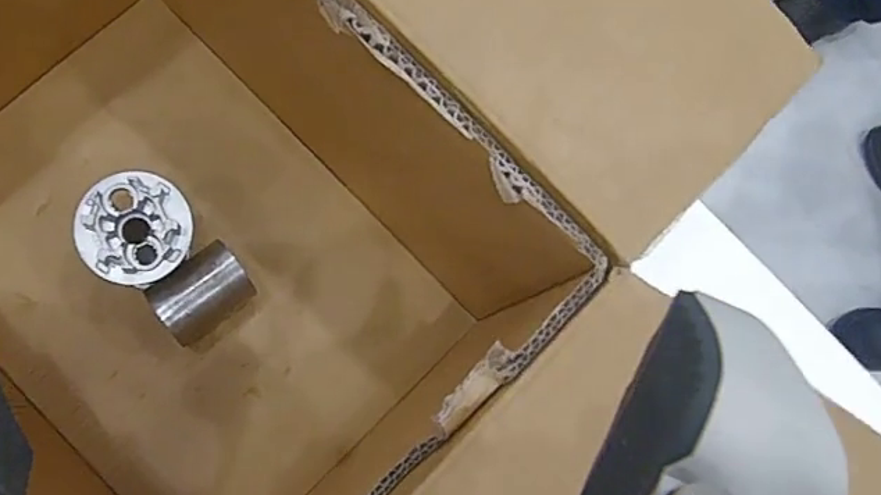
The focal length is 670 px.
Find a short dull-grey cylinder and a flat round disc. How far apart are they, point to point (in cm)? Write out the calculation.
Short dull-grey cylinder: pixel (203, 295), depth ≈ 34.6 cm
Flat round disc: pixel (134, 228), depth ≈ 33.2 cm
Difference across the image ≈ 4.6 cm
Depth difference = 34.6 − 33.2 = 1.4 cm
Straight-line distance = √(difference across the image² + depth difference²) = √(4.6² + 1.4²) = 4.8 cm
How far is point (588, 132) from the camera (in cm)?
25.1
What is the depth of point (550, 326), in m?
0.249
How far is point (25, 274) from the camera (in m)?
0.370
